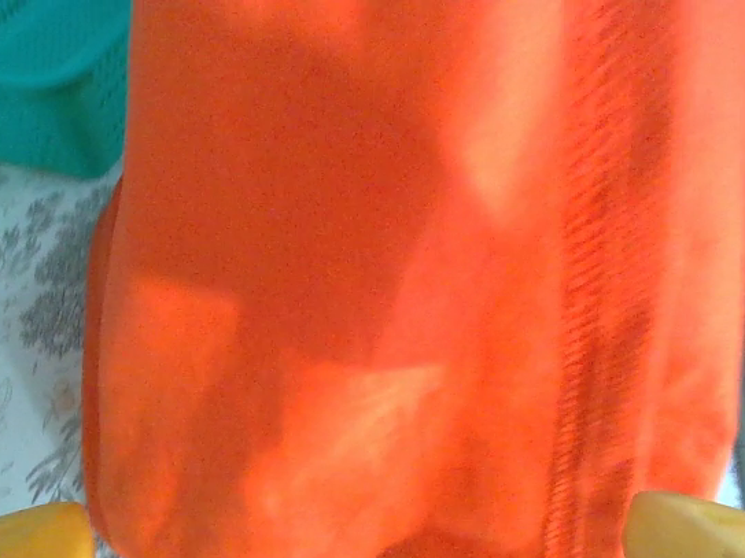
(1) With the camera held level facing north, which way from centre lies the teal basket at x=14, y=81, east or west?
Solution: west
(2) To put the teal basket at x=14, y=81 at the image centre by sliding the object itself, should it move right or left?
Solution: right
